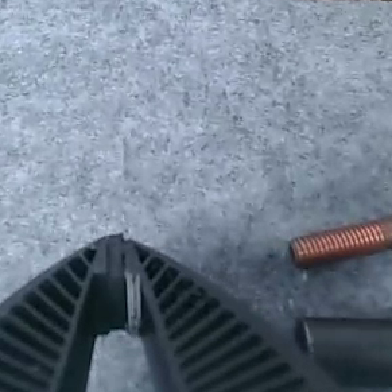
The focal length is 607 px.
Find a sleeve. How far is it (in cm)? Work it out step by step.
Position in the image: (368, 353)
Edge pixels: (367, 387), (369, 318)
Span in the image = sqrt((369 - 367)^2 + (387 - 318)^2) = 69 px
True span ≈ 1.7 cm
Distance from the camera = focal length * true span / span in the image = 607 * 1.7 / 69 = 15.0 cm
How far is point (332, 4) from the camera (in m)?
0.236
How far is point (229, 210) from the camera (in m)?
0.193
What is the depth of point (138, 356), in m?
0.172
